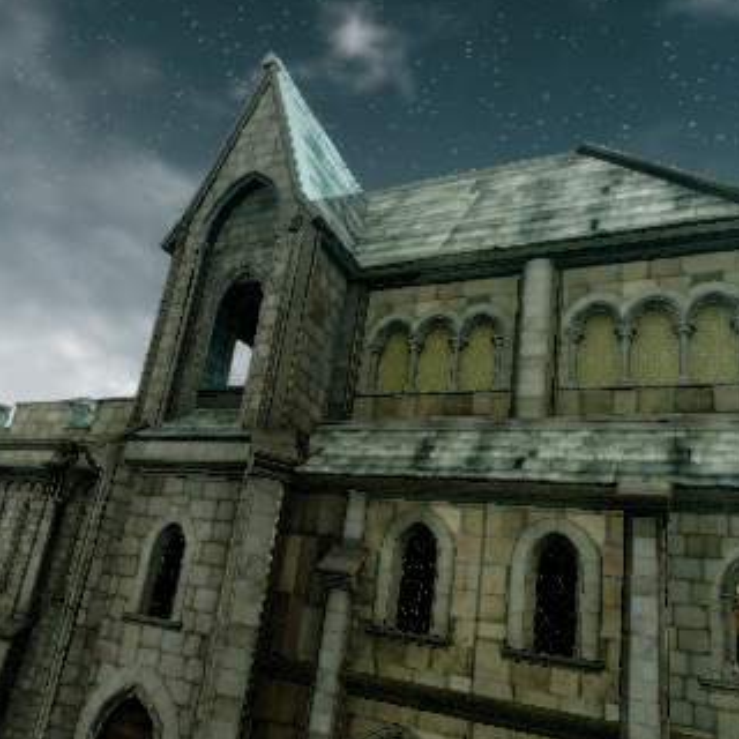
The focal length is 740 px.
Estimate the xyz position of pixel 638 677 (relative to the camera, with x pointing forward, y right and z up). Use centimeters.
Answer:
(1125, 369, -441)

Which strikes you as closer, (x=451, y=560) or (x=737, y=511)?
(x=737, y=511)

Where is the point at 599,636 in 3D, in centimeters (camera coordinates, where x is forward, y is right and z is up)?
(1191, 336, -408)

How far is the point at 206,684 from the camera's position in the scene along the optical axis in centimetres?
1248

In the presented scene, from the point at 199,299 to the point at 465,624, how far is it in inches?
375

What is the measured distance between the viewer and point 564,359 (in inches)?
613

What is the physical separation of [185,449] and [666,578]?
347 inches

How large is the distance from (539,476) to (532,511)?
0.60 meters

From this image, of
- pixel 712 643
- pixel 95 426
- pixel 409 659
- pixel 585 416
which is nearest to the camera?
pixel 712 643

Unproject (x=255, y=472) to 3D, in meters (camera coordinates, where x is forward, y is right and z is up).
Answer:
(13.77, -2.22, -1.97)

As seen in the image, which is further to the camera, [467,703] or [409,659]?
[409,659]

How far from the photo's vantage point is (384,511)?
14063mm

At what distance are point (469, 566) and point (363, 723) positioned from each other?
3.21m

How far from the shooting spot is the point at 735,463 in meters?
12.6

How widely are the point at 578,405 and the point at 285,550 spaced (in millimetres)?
6296

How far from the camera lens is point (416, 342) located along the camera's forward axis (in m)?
17.0

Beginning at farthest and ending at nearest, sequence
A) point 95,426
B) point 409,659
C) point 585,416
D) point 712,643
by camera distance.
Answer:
point 95,426 → point 585,416 → point 409,659 → point 712,643

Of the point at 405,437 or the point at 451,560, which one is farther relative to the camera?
the point at 405,437

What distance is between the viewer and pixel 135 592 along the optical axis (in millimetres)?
14234

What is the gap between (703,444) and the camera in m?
13.2

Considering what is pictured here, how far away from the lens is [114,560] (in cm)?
1474

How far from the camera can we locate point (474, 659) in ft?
40.7

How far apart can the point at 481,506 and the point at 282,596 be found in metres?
4.12
